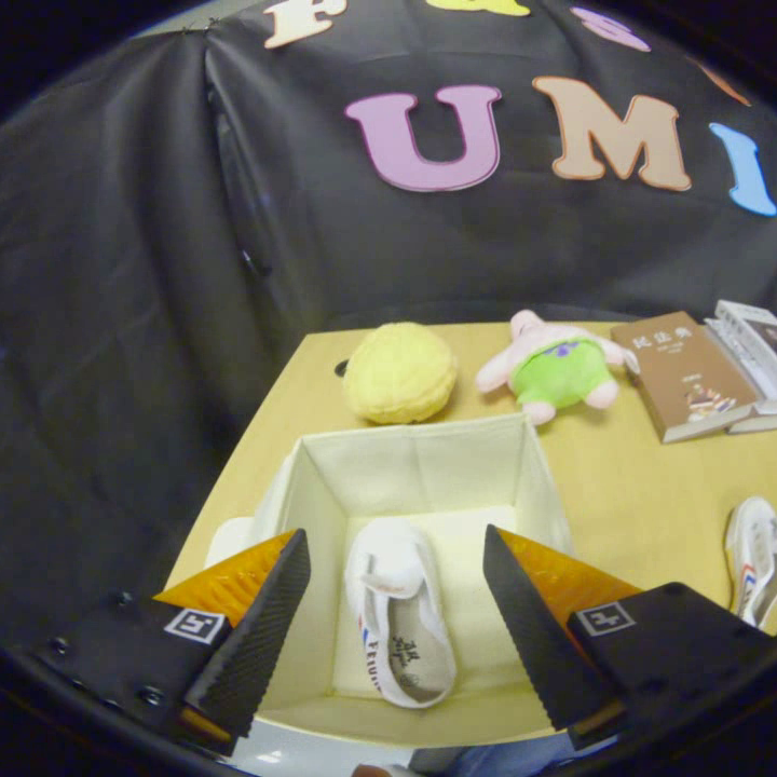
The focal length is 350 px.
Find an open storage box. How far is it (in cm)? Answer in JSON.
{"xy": [532, 476], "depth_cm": 25.9}
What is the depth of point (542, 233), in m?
0.655
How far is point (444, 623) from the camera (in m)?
0.259
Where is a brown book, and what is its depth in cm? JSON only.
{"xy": [687, 375], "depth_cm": 40.8}
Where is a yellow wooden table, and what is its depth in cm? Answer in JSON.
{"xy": [653, 486], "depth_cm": 34.4}
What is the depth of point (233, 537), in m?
0.376
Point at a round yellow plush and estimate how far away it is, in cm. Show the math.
Location: (399, 372)
Edges: (342, 376), (457, 370)
Span in the image = √((457 - 342)² + (376 - 370)²) = 115 px
Real span ≈ 16.1 cm
Distance from the camera = focal length · real span / span in the image = 350 · 16.1 / 115 = 49.0 cm
